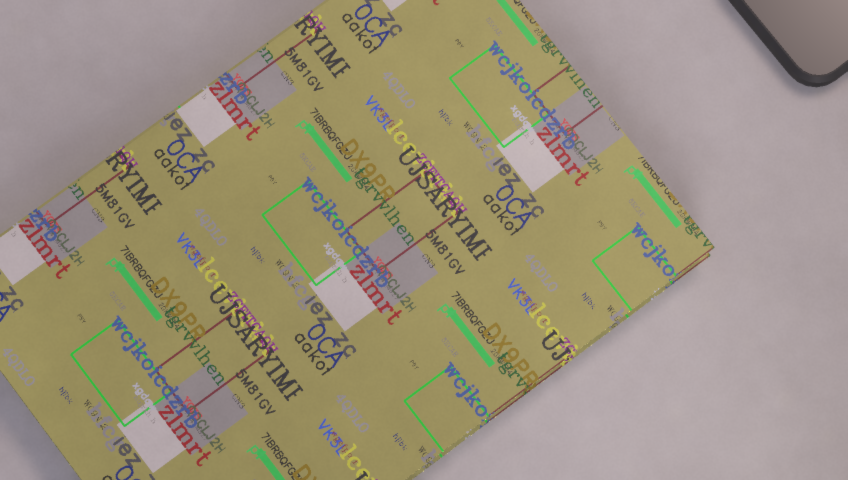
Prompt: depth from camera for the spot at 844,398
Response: 0.989 m

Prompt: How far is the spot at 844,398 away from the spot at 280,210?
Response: 0.177 m

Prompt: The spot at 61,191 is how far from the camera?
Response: 0.986 m

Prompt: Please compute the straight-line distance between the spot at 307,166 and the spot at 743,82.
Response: 0.136 m

